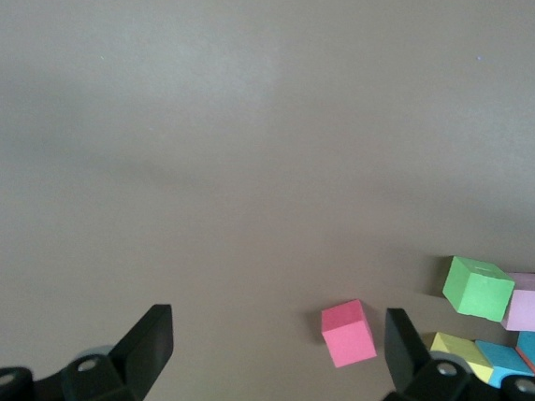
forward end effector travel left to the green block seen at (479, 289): 30.0 centimeters
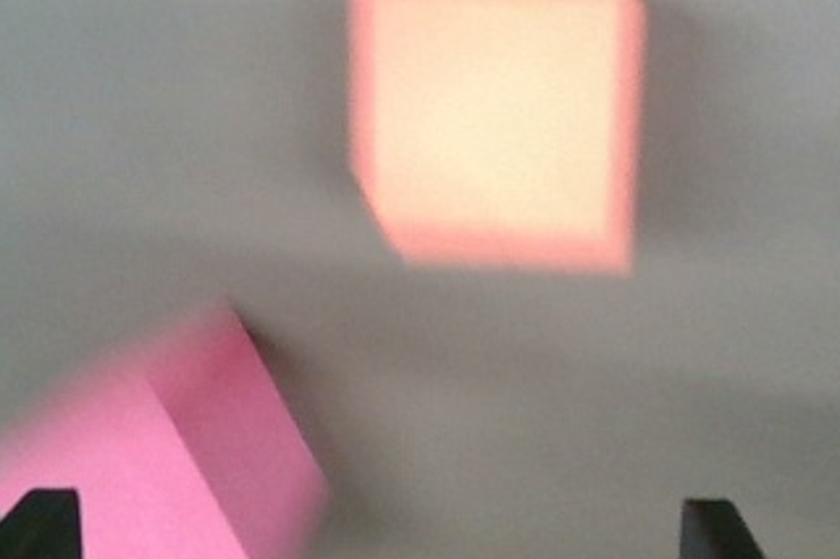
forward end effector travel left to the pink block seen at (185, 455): 8.9 centimeters
